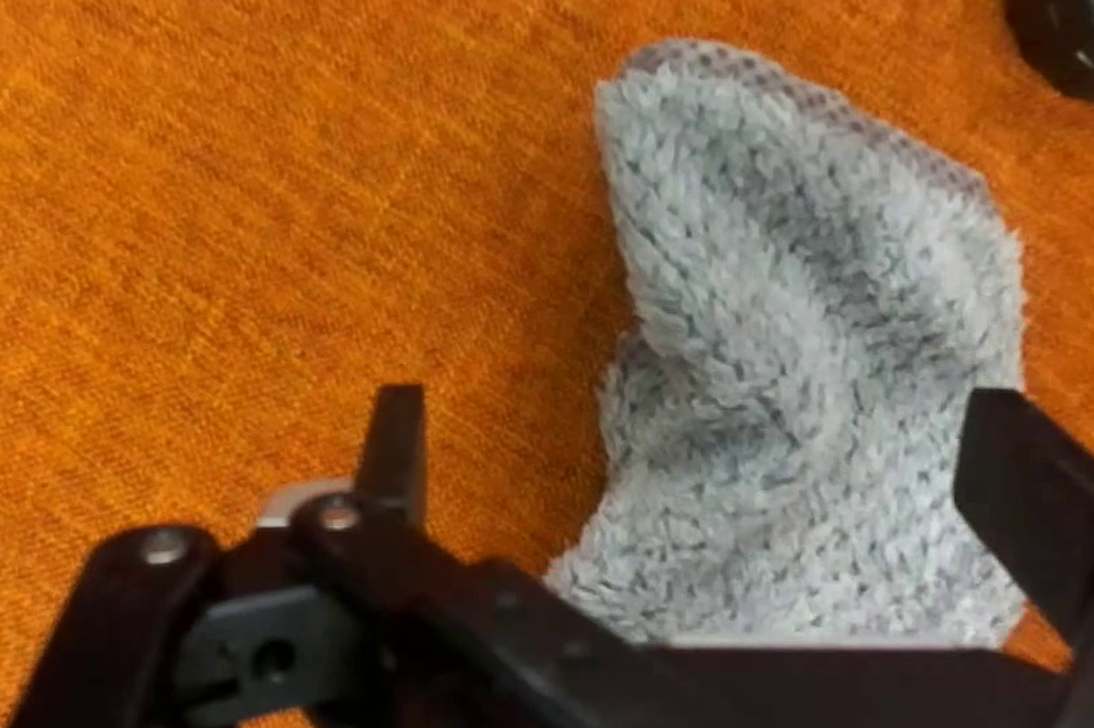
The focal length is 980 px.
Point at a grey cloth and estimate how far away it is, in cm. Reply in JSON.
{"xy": [817, 355], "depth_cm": 19.7}
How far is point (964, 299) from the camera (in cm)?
20.1
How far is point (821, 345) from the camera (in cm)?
19.9
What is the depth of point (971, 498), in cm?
15.8
